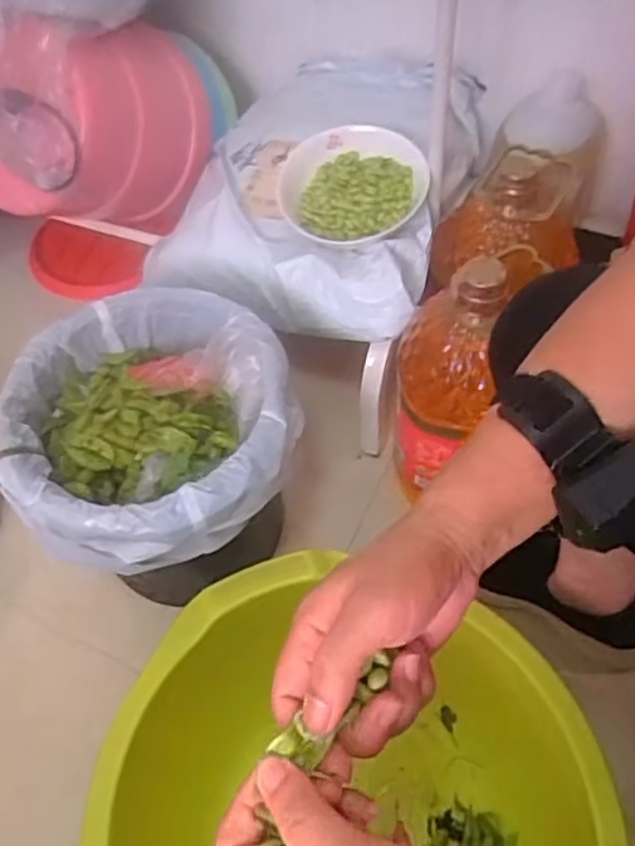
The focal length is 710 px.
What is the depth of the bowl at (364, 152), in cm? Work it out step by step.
Opposite edges: (276, 185), (430, 185)
Real size ≈ 19.0 cm
Apparent size = 430 - 276 = 154 px
Depth = focal length × real size / apparent size = 710 × 19.0 / 154 = 87.6 cm
